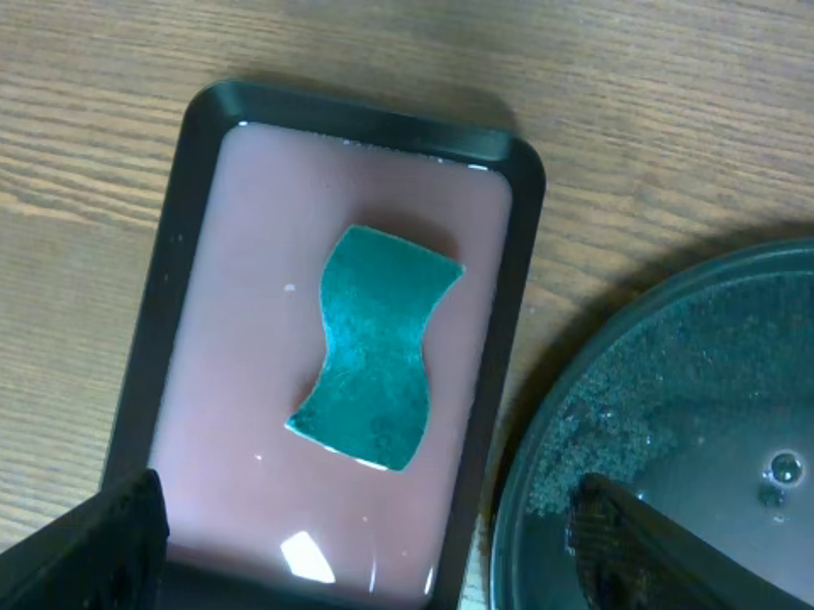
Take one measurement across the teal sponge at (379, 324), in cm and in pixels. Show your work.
Actual size ≈ 11.4 cm
Edges: (349, 454), (400, 238)
Apparent size = sqrt((400 - 349)^2 + (454 - 238)^2) = 222 px
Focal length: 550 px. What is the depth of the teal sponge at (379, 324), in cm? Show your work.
Distance = focal length * actual size / apparent size = 550 * 11.4 / 222 = 28.2 cm
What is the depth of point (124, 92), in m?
0.324
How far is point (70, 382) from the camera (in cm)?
31.8
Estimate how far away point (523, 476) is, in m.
0.299
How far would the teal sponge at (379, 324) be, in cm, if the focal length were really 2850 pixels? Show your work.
Distance = focal length * actual size / apparent size = 2850 * 11.4 / 222 = 146.4 cm
